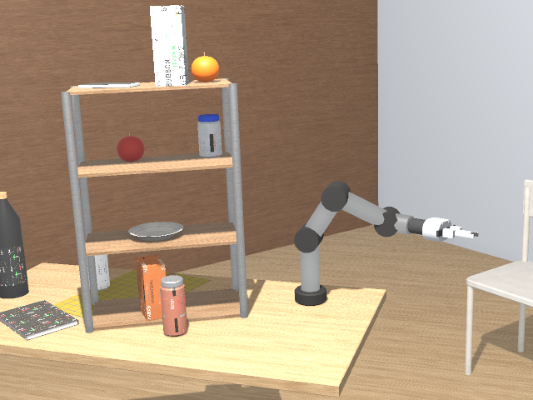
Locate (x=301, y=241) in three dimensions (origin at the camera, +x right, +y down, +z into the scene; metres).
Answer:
(0.096, 0.111, 1.970)

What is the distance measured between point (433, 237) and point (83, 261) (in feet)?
2.959

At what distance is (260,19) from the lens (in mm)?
4932

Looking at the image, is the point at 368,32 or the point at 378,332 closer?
the point at 378,332

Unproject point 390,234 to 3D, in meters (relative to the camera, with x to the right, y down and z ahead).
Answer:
(0.339, 0.095, 1.996)

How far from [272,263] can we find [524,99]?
6.397 feet

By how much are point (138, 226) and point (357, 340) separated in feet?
2.216

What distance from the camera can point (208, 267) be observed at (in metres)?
4.983

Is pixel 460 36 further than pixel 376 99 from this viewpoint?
No

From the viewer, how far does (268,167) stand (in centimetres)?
518.0

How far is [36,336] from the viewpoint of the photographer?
1867mm

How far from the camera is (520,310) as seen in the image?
349.1cm

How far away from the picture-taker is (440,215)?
5.316 m

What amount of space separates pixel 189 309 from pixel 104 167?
449 millimetres

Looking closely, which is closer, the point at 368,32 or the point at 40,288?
the point at 40,288

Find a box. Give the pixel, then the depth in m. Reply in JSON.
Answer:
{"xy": [169, 45], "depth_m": 1.778}

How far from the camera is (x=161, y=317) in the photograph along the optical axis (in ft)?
6.337

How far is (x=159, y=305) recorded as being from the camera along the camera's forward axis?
192.3 cm
